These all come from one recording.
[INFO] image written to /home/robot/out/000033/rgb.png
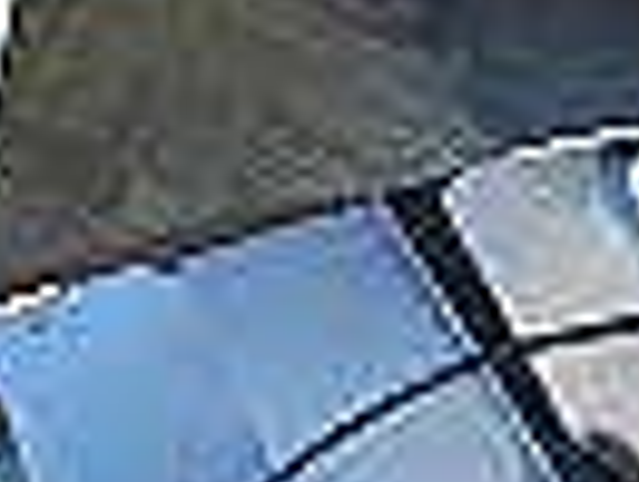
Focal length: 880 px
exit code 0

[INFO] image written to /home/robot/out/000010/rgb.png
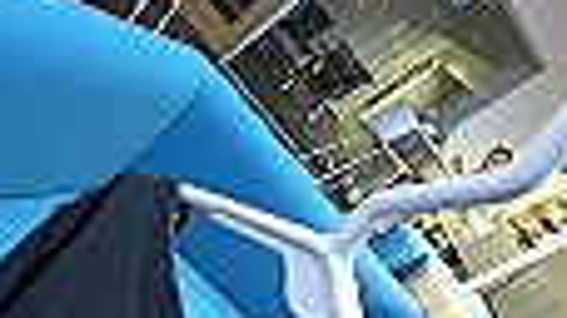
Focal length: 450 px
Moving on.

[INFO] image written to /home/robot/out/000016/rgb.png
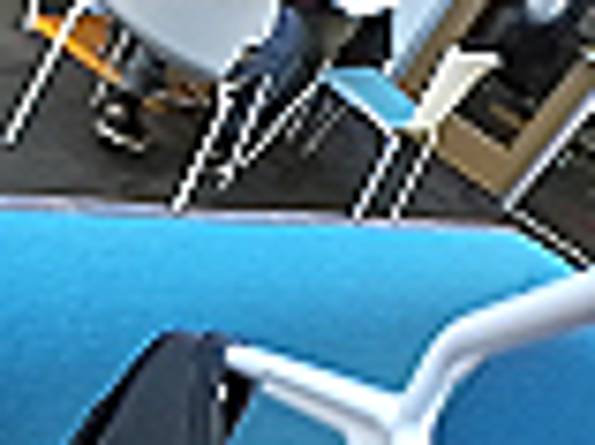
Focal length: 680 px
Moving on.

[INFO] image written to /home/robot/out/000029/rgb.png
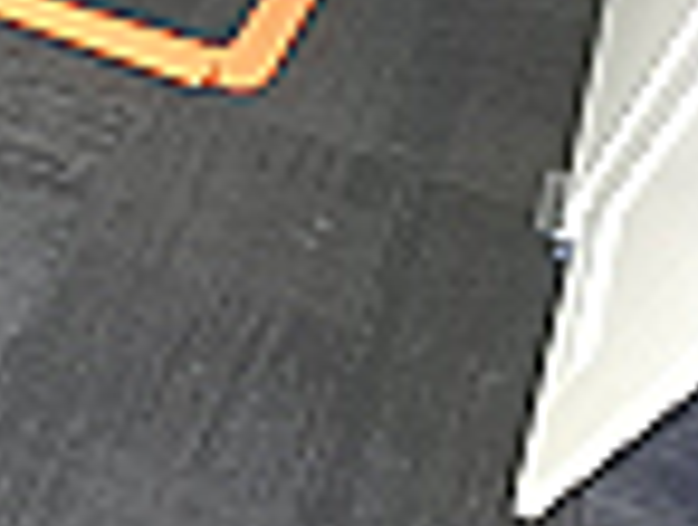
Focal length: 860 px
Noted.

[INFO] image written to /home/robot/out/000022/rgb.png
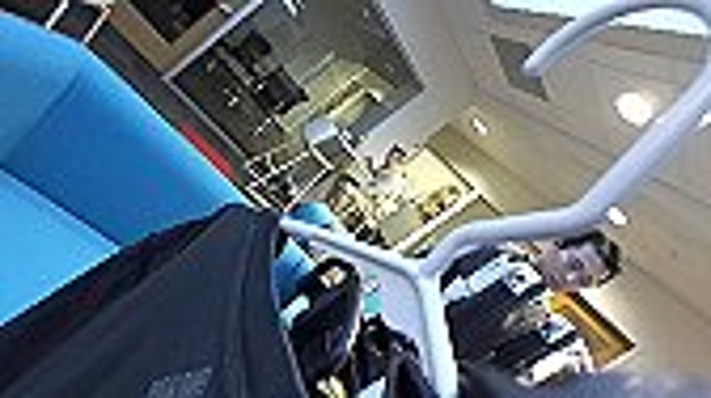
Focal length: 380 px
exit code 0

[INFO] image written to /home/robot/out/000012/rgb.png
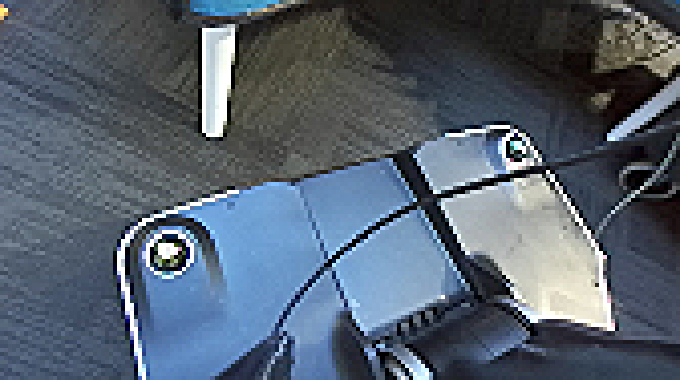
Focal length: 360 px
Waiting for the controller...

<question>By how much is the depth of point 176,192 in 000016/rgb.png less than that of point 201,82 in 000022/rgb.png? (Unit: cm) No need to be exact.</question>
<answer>173 centimeters.</answer>
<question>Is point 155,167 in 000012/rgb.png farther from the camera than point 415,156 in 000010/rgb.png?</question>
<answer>No.</answer>
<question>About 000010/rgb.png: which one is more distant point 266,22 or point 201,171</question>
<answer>Point 266,22.</answer>
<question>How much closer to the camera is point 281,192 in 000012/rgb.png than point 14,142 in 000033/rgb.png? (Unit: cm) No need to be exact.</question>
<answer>29 centimeters.</answer>
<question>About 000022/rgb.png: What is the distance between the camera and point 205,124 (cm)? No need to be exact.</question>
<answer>362 centimeters.</answer>
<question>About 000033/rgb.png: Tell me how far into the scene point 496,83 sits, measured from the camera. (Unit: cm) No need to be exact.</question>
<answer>107 centimeters.</answer>
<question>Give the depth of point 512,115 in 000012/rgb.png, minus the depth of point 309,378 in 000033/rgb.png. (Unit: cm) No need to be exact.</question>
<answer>48 centimeters.</answer>
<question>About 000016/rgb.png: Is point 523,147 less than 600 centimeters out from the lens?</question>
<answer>Yes.</answer>
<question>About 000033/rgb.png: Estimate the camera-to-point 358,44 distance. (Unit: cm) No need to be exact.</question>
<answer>100 centimeters.</answer>
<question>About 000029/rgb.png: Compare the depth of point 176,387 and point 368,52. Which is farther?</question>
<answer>Point 368,52.</answer>
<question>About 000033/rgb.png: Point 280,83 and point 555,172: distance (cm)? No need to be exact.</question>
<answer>36 centimeters.</answer>
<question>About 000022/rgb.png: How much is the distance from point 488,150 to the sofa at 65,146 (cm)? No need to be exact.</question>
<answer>477 centimeters.</answer>
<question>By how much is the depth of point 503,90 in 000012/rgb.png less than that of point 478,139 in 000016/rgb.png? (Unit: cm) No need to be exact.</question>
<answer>271 centimeters.</answer>
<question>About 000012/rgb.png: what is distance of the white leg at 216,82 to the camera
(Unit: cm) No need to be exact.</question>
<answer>65 centimeters.</answer>
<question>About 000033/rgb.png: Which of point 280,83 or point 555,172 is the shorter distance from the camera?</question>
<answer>Point 555,172.</answer>
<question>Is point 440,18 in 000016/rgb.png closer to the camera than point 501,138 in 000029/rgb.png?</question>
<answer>No.</answer>
